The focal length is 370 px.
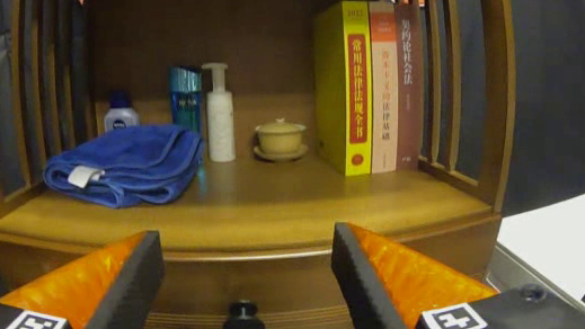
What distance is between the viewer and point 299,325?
369mm

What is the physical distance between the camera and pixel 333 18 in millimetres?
542

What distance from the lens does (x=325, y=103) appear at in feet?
2.107

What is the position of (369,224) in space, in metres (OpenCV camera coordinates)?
(0.082, 0.076, 0.389)

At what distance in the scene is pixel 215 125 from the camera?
2.112 feet

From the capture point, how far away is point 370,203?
45.0 centimetres

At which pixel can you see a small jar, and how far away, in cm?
(121, 113), 61.0 cm

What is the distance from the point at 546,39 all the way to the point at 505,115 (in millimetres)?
934

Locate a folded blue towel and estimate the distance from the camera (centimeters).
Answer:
[126, 165], 43.3 centimeters

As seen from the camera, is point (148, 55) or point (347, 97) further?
point (148, 55)

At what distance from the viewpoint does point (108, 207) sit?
0.420 metres

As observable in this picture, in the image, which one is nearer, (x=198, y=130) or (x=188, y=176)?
(x=188, y=176)

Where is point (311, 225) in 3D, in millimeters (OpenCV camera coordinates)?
(21, 76, 392)

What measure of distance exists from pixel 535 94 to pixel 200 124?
3.368ft

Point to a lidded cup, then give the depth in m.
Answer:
(281, 138), 0.631 m

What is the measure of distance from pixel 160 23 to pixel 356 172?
475mm

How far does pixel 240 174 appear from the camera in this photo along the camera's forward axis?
1.938ft

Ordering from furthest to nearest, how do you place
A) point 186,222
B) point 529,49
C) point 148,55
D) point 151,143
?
1. point 529,49
2. point 148,55
3. point 151,143
4. point 186,222

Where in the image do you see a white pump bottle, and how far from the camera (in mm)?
[219, 110], 636 mm

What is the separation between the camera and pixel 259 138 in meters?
0.650

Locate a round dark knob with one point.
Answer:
[244,320]

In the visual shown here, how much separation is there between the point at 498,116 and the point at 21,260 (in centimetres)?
55.5
